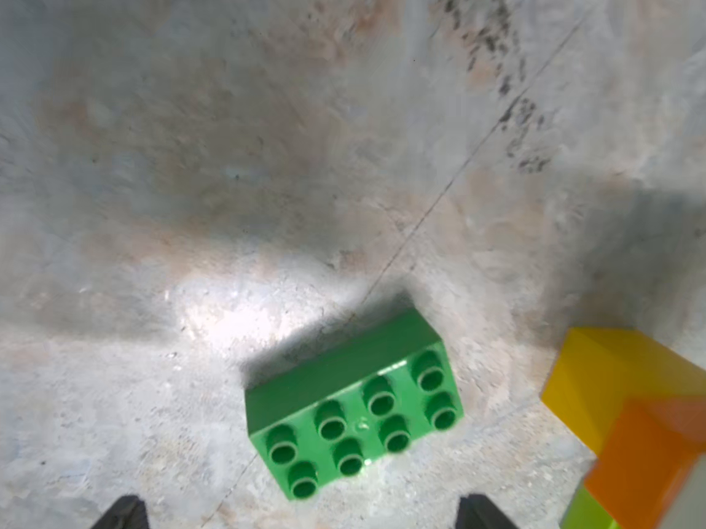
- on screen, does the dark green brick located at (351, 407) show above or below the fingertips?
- The dark green brick located at (351, 407) appears above the fingertips in the 2D image.
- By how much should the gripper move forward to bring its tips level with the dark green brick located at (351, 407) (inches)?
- Roughly 1.3 in ahead of the tips.
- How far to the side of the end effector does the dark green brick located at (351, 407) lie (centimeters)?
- Roughly 1.5 cm to the right for the dark green brick located at (351, 407).
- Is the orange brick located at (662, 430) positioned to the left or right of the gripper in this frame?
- From what I can see, right.
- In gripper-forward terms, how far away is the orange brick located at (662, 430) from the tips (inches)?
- Looks like 0.6 in.
